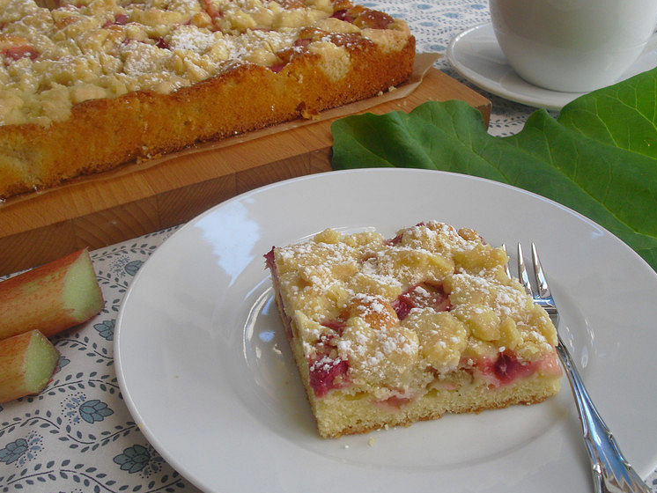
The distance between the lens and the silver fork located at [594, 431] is 13.3 in.
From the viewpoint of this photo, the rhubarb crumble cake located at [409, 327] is 14.3 in away.
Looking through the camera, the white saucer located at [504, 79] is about 23.8 in away.
